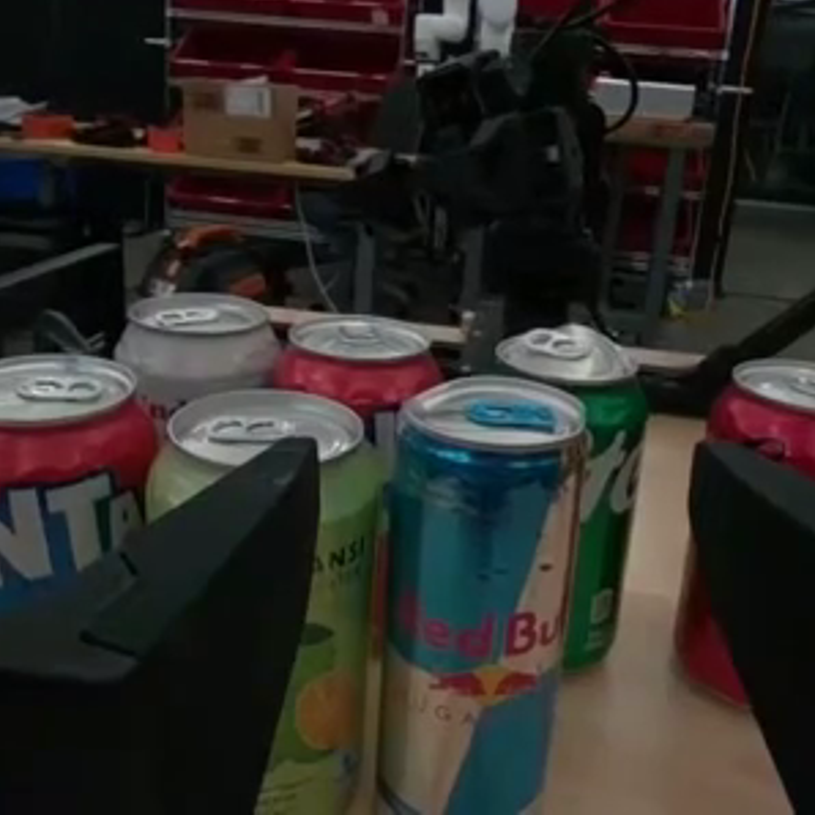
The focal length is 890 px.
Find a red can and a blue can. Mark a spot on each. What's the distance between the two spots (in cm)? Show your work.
Red can: at (39, 447), depth ~ 24.5 cm
Blue can: at (490, 441), depth ~ 22.6 cm
Offset in the image plane ~ 12.4 cm
Depth offset = 24.5 - 22.6 = 1.9 cm
Total distance = sqrt(offset in the image plane**2 + depth offset**2) = sqrt(12.4**2 + 1.9**2) = 12.5 cm
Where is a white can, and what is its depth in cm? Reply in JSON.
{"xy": [198, 345], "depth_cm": 32.9}
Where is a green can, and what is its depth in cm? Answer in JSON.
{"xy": [222, 428], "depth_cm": 25.0}
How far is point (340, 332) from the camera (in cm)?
34.2
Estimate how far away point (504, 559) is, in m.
0.231
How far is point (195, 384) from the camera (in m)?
0.327
